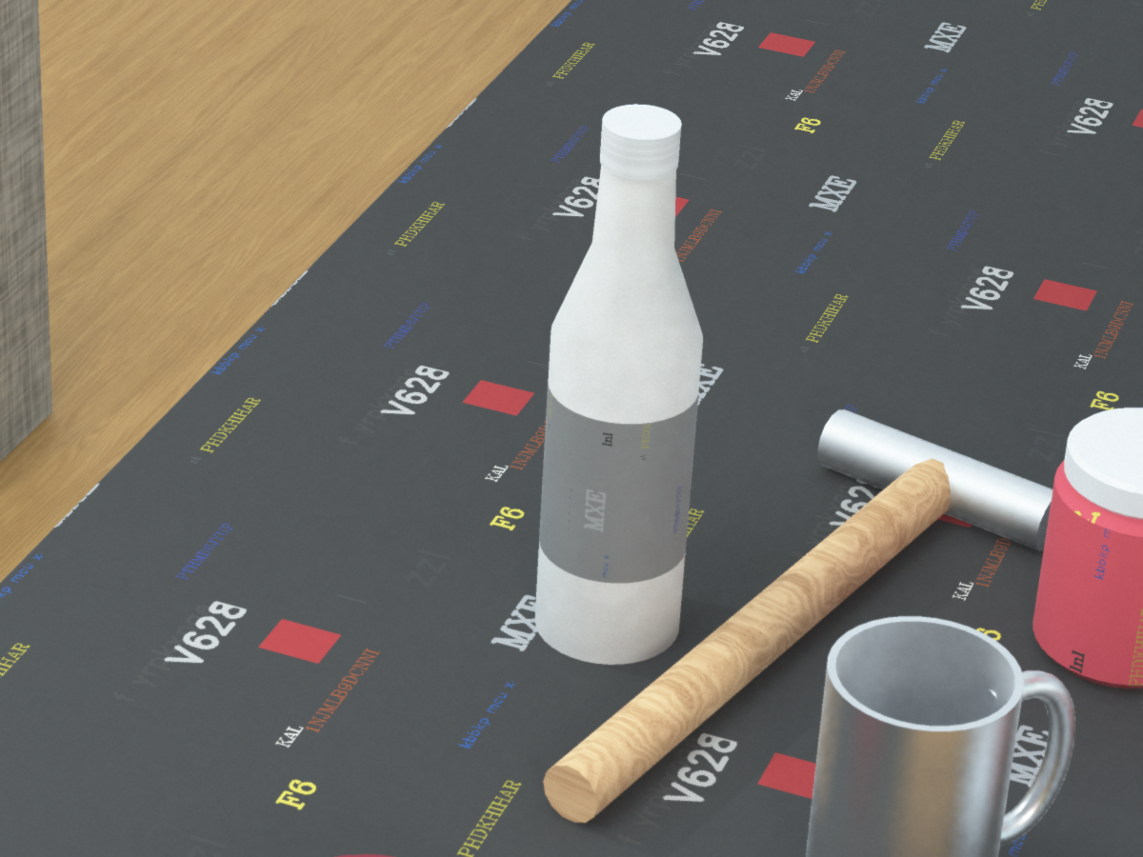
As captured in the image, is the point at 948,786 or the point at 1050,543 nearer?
the point at 948,786

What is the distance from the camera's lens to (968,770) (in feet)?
3.816

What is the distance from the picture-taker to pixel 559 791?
127.4 cm

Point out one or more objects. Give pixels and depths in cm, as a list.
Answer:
- hammer (801, 596): 137.5 cm

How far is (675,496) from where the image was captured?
1.337m

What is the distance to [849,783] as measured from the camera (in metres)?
1.176

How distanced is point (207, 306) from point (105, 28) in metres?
0.569

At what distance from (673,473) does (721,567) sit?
113mm

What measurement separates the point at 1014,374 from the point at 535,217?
26.5cm

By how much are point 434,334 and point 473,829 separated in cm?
37.5

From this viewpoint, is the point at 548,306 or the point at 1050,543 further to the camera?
the point at 548,306

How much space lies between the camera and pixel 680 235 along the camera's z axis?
1.687 metres

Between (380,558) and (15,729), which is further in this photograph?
(380,558)

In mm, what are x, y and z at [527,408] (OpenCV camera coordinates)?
(-20, -9, 1536)

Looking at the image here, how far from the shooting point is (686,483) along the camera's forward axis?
134.2 centimetres

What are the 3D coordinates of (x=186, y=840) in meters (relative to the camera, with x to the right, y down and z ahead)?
(-0.144, 0.154, 1.257)

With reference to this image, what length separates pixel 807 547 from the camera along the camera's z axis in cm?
144.9

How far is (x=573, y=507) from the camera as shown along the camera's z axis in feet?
4.377
